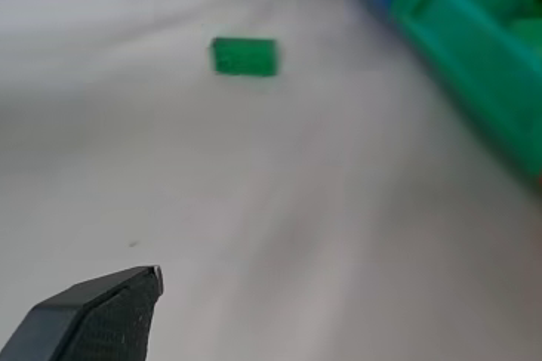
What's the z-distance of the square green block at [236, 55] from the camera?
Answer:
28.4 cm
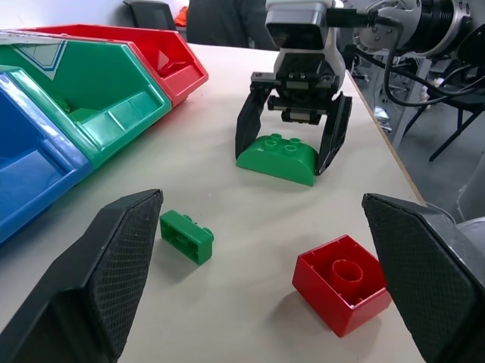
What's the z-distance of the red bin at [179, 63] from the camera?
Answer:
34.7 cm
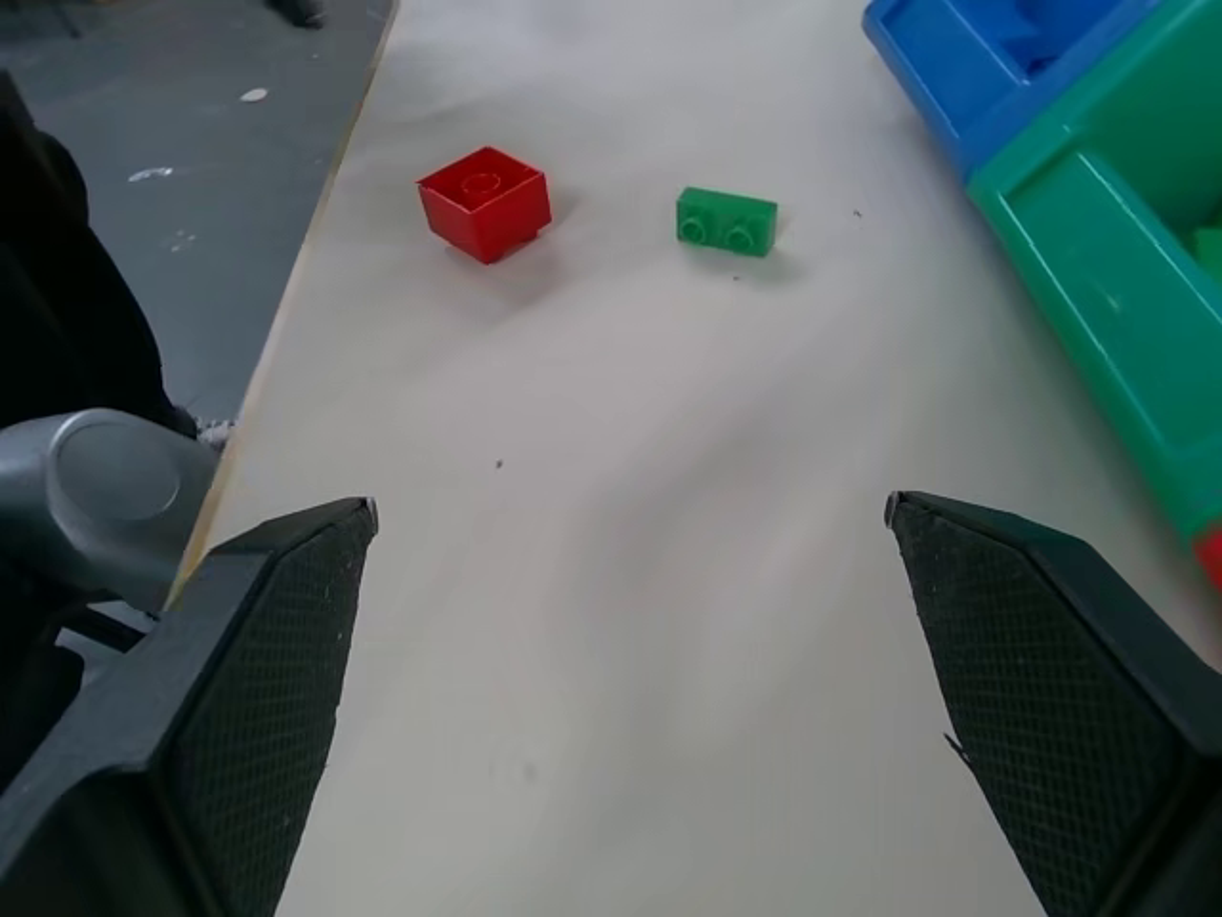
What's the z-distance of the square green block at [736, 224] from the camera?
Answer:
24.6 cm
